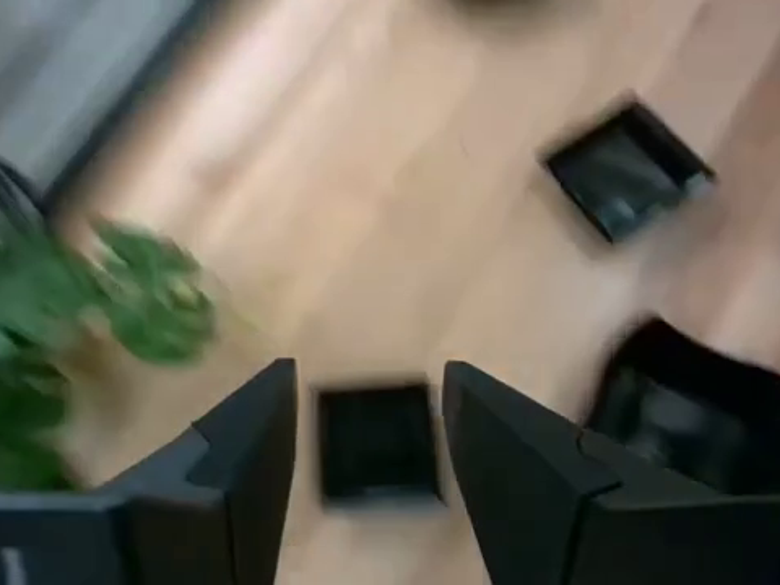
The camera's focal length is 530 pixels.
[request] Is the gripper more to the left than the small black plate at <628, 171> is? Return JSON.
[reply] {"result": true}
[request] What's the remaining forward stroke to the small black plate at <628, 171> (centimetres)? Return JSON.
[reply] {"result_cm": 18.2}
